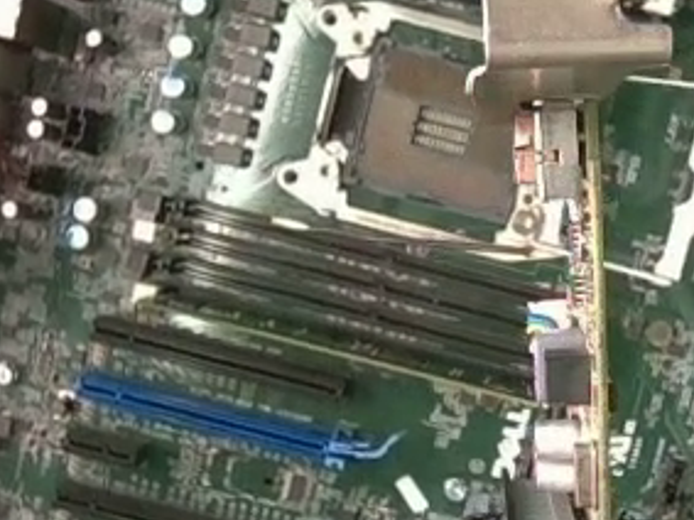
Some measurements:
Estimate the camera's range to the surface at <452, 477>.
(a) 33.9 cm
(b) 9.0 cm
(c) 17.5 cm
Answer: (a) 33.9 cm
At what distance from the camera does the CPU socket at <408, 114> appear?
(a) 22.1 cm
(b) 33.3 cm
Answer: (b) 33.3 cm
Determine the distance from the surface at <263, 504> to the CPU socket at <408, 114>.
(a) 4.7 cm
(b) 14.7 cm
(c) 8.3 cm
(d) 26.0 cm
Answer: (b) 14.7 cm
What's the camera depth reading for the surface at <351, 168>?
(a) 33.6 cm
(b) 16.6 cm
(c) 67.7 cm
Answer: (a) 33.6 cm
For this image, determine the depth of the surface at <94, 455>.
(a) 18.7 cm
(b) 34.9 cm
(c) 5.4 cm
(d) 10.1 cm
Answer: (b) 34.9 cm
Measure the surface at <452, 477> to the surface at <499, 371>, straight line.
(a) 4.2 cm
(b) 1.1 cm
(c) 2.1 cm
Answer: (a) 4.2 cm
